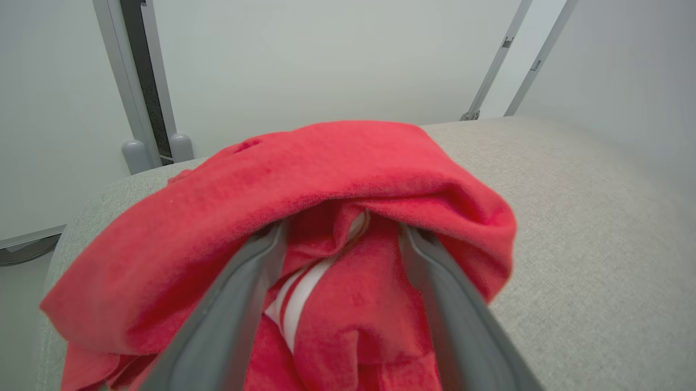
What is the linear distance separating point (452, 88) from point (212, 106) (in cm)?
79.3

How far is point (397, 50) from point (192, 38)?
0.492m

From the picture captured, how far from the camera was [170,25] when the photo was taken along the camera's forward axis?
426mm

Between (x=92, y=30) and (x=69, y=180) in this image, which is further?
(x=69, y=180)

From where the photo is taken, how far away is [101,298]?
9.3cm

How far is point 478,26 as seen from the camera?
2.653ft

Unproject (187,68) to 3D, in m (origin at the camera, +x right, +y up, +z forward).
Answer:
(-0.290, 0.229, 0.480)

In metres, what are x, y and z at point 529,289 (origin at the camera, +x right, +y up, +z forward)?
(0.158, -0.083, 0.224)

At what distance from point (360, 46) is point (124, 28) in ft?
1.517

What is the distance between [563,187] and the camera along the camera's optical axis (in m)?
0.376

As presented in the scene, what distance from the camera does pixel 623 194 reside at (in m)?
0.407

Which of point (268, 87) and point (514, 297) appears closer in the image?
point (514, 297)

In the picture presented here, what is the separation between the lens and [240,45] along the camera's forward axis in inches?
19.78

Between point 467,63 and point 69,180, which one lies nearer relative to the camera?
point 69,180

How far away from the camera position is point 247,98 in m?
0.577

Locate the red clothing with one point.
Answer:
(326,174)

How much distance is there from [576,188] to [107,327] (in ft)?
1.710

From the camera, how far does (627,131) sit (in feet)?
2.219
